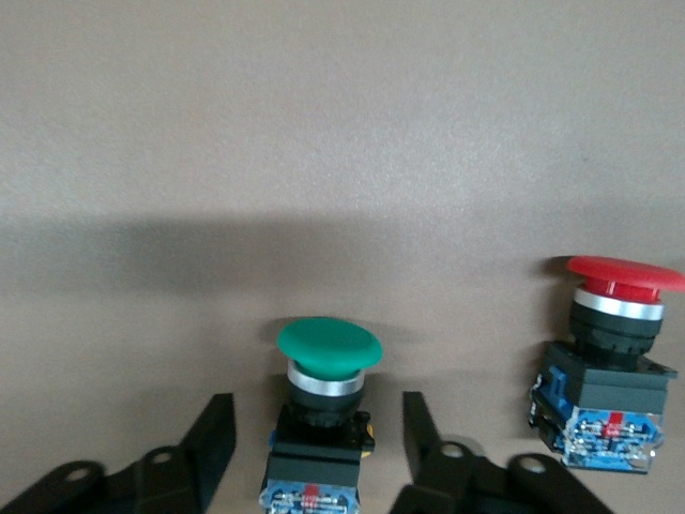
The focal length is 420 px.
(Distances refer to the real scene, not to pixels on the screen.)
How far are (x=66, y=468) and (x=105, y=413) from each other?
73 millimetres

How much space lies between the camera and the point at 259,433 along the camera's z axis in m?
0.17

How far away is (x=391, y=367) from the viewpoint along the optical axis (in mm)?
171

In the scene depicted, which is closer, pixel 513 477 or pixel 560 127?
pixel 513 477

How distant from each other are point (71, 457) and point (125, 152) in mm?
127

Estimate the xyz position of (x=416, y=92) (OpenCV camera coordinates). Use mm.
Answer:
(28, -64, 159)

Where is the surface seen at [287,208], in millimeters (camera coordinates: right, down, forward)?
(-22, -20, 162)

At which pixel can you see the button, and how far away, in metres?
(326, 407), 0.143 metres

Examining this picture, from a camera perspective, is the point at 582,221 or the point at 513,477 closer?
the point at 513,477

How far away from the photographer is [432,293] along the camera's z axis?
6.63 inches

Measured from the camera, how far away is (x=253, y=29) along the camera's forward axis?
154 mm

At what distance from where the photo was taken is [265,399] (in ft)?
0.56

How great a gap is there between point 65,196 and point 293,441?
0.413ft

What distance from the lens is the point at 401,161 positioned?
0.531 ft

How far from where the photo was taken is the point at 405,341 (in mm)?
170

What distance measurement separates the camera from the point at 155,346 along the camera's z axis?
0.544 ft

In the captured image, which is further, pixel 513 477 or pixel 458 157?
pixel 458 157

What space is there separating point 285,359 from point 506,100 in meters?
0.14
